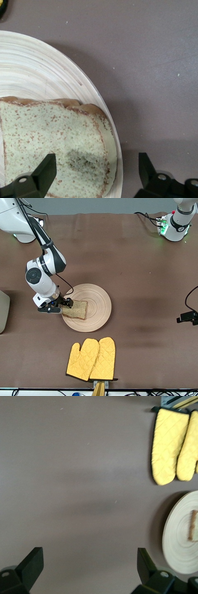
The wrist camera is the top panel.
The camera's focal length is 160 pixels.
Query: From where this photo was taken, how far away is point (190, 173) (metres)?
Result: 0.184 metres.
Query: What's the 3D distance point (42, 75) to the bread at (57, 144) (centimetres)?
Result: Close to 8.0 centimetres.
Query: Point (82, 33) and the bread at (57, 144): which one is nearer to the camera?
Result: Looks like the bread at (57, 144).
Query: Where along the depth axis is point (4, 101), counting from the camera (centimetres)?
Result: Maybe 19.1 centimetres.
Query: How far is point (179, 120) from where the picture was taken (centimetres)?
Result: Somewhere near 18.4 centimetres.
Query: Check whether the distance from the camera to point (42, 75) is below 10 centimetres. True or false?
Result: false
